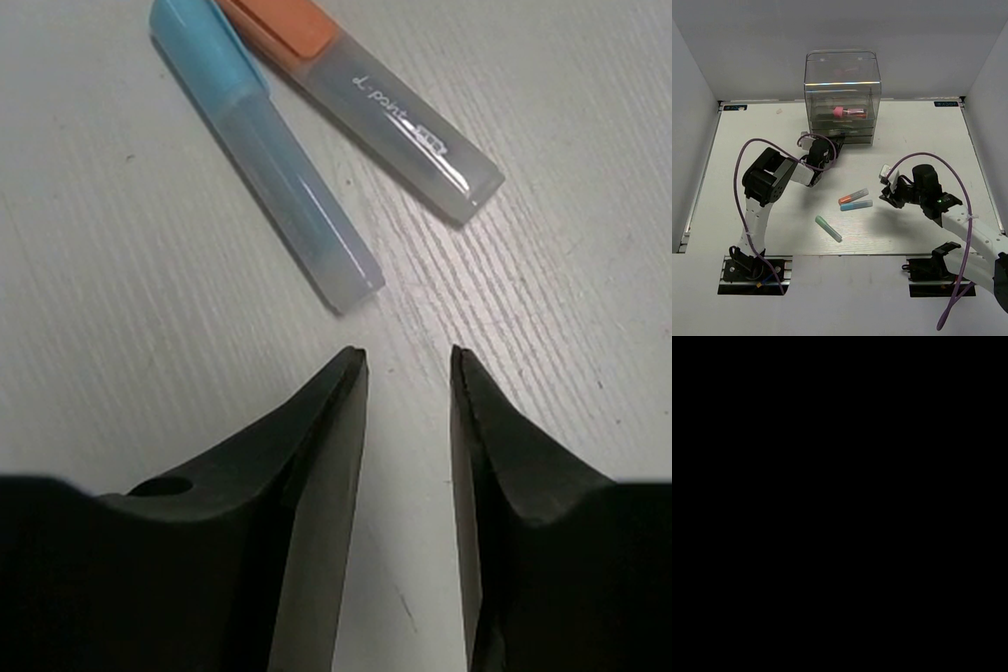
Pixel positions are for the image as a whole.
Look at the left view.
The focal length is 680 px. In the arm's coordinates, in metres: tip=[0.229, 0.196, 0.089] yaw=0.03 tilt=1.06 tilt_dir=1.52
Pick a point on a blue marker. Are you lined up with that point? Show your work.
Blue marker: pixel (265, 142)
Where the gripper would land, going straight down: (385, 377)
Gap right in the picture: about -0.040 m
Gap up in the picture: about 0.071 m
Picture right, in the arm's axes = (cos(yaw), sin(yaw)) = (cos(0.03), sin(0.03)) = (1.000, 0.030)
Picture up, in the arm's axes = (-sin(yaw), cos(yaw)) = (-0.030, 1.000)
Move = gap right * picture right + gap up * picture up = -0.040 * (1.000, 0.030) + 0.071 * (-0.030, 1.000) = (-0.042, 0.070) m
Target = tip + move = (0.229, 0.196) + (-0.042, 0.070) = (0.187, 0.266) m
Distance to move = sqrt((-0.042)^2 + 0.070^2) = 0.082 m
Lined up (within 0.02 m)? 0.082 >= 0.02, so no
